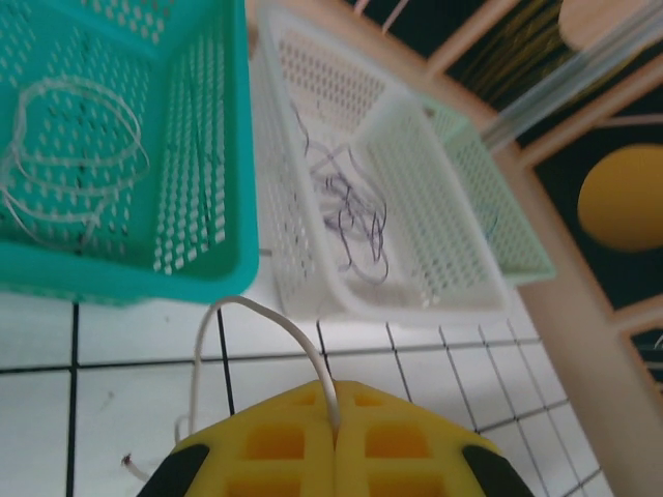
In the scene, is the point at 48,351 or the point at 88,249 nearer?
the point at 48,351

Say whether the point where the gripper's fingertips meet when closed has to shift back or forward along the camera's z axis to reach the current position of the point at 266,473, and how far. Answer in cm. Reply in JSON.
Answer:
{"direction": "back", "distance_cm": 3.5}

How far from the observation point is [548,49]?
703 mm

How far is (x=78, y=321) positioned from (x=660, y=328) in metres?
0.769

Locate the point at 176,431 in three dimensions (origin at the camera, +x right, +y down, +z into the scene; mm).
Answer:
(-98, 116, 261)

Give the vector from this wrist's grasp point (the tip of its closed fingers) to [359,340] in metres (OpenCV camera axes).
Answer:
(0.029, 0.055, 0.318)

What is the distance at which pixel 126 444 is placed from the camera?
0.789 feet

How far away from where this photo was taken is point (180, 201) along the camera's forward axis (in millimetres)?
297

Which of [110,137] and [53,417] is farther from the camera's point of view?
[110,137]

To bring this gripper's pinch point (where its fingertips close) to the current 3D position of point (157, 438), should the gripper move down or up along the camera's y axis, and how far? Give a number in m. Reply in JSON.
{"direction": "down", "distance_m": 0.083}

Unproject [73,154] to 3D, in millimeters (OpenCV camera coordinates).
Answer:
(-192, -72, 304)

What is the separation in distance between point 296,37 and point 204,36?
0.372 ft

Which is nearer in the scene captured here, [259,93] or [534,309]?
[259,93]

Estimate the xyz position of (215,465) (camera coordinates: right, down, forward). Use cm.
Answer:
(-1.7, 3.1, 6.0)

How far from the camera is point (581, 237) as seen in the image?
0.725m

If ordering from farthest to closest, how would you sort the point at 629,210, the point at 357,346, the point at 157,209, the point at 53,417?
the point at 629,210 > the point at 357,346 > the point at 157,209 > the point at 53,417

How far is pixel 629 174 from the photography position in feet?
2.243

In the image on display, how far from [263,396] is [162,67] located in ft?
1.090

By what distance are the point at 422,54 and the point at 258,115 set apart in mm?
387

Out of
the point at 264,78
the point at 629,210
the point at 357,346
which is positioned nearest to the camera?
the point at 264,78

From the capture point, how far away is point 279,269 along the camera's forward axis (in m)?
0.366

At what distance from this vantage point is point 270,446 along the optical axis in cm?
7.3

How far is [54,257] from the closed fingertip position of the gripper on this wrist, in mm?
137

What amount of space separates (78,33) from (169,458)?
0.430m

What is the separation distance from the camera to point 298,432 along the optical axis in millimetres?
71

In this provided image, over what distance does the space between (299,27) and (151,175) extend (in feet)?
0.773

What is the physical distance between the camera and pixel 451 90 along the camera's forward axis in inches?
28.92
